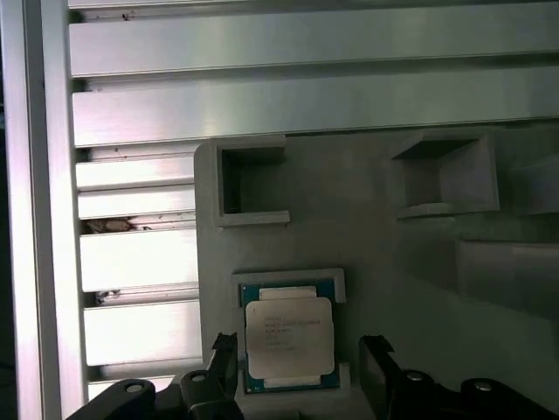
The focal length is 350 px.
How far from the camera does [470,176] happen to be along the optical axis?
6.44 inches

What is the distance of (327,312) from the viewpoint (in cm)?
17.1

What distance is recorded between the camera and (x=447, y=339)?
0.618 feet

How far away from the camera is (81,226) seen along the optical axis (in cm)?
19.0

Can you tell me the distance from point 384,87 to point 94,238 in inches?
7.23

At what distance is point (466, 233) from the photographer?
0.191m

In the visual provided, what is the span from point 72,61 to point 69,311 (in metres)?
0.138

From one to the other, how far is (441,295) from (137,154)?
0.186 meters

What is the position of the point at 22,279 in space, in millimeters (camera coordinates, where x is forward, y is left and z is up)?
(185, 139, -35)

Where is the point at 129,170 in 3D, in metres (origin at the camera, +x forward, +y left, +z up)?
(0.190, 0.083, 0.024)

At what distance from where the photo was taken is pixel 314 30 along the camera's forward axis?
0.198m

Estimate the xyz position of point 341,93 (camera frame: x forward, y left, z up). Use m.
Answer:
(0.197, -0.036, 0.069)

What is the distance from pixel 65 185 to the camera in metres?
0.188

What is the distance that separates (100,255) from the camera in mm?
188

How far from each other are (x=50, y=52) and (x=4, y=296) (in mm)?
1127

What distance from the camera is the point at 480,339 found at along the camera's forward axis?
0.189m
